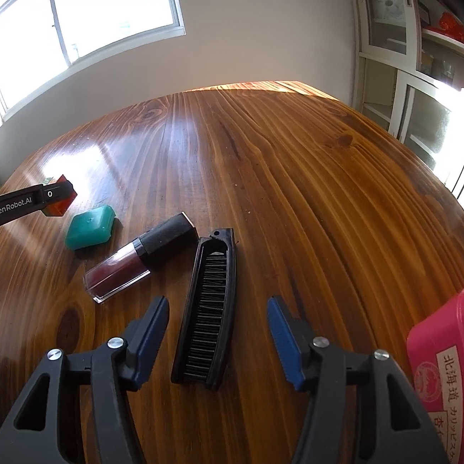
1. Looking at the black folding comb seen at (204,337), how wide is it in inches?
1.1 inches.
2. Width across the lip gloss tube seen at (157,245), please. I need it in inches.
1.0 inches.
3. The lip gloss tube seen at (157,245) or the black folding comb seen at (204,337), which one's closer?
The black folding comb.
